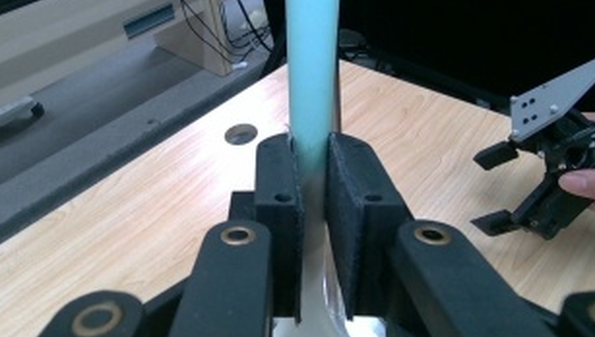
the handle @ (313,30) ↔ the spot at pixel (448,190) distance - 0.459 m
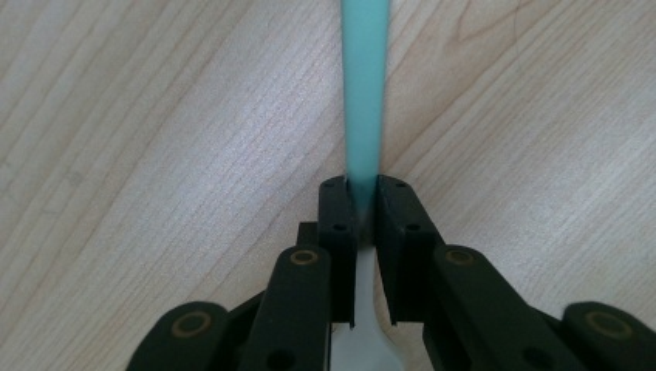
the teal-handled utensil @ (364,93) ↔ the spot at pixel (84,246) distance - 0.110 m
